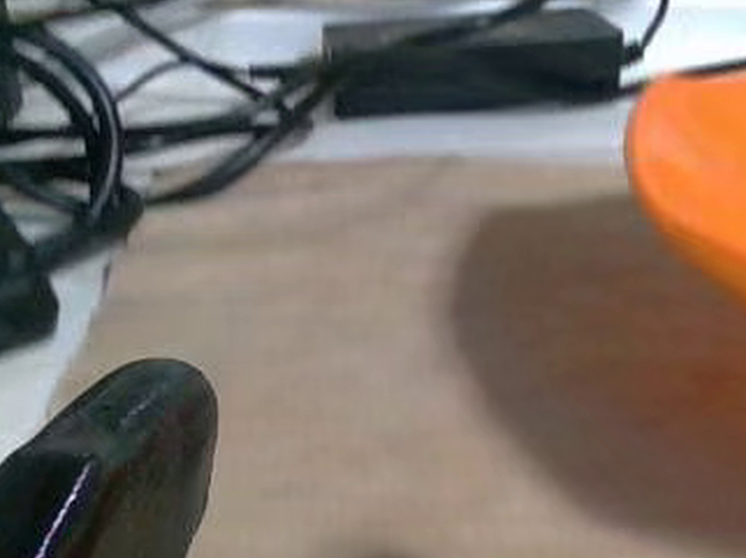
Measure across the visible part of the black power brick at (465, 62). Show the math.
True size ≈ 13.1 cm
Opposite edges: (340, 71), (625, 52)
Size in pixels = sqrt((625 - 340)^2 + (71 - 52)^2) = 286 px
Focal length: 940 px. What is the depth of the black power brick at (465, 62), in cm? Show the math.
Depth = focal length * true size / size in pixels = 940 * 13.1 / 286 = 43.1 cm
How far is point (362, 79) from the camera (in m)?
0.408
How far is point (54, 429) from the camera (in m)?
0.079
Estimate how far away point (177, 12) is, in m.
0.440
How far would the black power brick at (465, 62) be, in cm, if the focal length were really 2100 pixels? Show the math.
Depth = focal length * true size / size in pixels = 2100 * 13.1 / 286 = 96.2 cm
